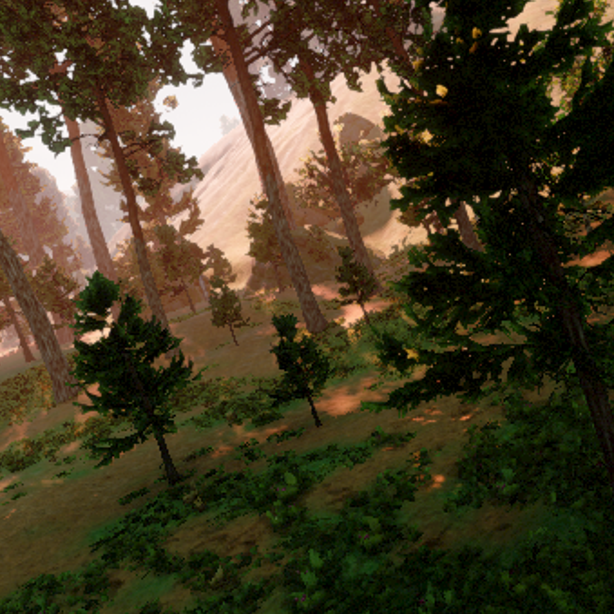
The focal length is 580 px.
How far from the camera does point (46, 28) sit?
2555cm

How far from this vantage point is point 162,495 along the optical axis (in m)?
16.5

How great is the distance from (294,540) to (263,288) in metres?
29.5

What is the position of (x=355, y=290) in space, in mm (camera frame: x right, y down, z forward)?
(2271, -737, 25375)

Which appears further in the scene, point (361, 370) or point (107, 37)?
point (107, 37)

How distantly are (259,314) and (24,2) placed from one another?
18.4 m

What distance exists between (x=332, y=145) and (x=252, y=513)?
21.1 meters

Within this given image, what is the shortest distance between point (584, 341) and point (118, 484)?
52.2 feet

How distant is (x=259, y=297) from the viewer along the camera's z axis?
121 feet

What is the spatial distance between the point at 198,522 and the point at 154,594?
8.43 feet

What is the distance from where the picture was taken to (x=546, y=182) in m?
6.79

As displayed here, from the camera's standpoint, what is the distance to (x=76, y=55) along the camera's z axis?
1010 inches

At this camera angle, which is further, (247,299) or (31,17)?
(247,299)

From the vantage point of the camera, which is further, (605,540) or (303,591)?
(303,591)

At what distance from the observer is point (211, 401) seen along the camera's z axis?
987 inches

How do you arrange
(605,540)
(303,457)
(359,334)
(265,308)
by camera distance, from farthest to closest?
1. (265,308)
2. (359,334)
3. (303,457)
4. (605,540)

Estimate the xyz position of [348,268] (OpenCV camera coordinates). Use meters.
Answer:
(1.91, -1.66, 24.85)

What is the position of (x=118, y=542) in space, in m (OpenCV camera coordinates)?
(-4.40, 5.61, 14.56)

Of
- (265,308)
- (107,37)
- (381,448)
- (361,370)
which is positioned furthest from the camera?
(265,308)

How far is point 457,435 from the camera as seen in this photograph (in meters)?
12.8

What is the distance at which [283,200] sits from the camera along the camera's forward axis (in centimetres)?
4262

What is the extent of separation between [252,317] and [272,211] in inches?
322

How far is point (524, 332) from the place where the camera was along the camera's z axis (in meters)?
9.02
